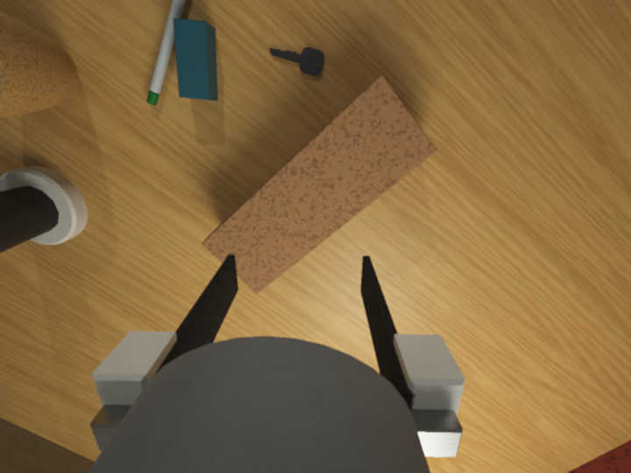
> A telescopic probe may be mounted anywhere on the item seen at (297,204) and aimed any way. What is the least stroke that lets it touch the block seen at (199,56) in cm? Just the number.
9.0
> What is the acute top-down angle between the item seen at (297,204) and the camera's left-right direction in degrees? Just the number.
42
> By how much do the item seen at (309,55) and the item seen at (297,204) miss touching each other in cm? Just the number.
3.8
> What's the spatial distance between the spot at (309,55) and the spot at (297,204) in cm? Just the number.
14.2
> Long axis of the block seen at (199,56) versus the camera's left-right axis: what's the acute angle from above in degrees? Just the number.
85
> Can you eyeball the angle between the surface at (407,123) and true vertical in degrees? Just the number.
90
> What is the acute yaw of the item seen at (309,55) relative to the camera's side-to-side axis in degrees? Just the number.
15
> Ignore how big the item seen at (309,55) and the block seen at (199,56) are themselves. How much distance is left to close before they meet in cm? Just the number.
5.1
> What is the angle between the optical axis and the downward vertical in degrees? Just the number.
23
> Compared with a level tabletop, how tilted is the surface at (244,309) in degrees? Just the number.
0
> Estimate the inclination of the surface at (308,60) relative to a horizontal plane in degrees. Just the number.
0
